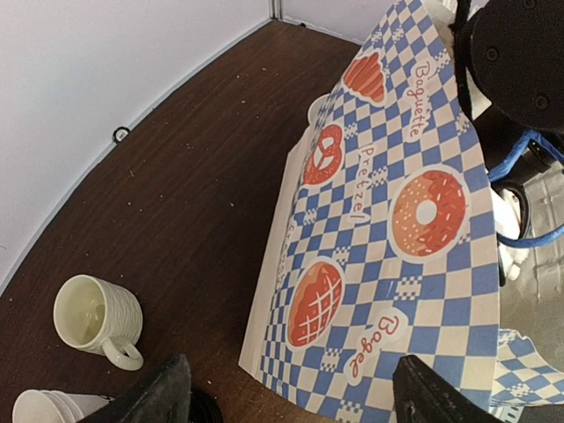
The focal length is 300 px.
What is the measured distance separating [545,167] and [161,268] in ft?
1.441

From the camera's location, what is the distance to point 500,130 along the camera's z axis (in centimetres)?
14.3

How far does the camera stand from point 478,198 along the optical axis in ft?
0.340

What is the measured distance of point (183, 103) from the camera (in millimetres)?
540

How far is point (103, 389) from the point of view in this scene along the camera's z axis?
0.313m

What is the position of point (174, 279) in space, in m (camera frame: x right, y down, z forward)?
(-0.160, 0.083, 0.386)

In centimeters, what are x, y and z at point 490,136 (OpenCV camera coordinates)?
(12.4, -5.2, 15.0)

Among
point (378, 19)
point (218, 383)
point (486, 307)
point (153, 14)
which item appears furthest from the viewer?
point (378, 19)

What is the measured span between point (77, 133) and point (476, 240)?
0.600 metres

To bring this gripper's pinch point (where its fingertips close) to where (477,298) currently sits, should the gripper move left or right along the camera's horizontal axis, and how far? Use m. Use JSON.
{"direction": "right", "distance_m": 0.067}

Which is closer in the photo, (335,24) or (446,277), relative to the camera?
(446,277)

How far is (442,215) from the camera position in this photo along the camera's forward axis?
0.387 ft

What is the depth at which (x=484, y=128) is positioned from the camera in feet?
0.506

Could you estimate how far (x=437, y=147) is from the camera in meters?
0.131

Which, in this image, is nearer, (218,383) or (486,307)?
(486,307)

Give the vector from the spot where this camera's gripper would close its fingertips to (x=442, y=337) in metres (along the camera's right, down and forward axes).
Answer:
(0.057, -0.008, 0.004)

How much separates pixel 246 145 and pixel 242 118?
2.66 inches

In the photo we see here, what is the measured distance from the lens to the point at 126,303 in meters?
0.331

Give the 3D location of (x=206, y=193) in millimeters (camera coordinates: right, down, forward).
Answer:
(-129, -41, 444)

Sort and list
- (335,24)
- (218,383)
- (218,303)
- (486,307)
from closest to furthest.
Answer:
(486,307), (218,383), (218,303), (335,24)

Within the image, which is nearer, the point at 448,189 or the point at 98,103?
the point at 448,189

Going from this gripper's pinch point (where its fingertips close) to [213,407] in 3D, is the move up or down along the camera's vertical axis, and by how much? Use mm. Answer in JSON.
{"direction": "down", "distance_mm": 161}

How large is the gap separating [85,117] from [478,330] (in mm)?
610

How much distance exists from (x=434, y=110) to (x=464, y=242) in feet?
0.248

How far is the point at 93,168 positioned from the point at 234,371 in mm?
444

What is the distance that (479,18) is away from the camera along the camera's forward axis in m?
0.081

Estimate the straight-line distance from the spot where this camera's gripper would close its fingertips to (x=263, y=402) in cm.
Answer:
28.2
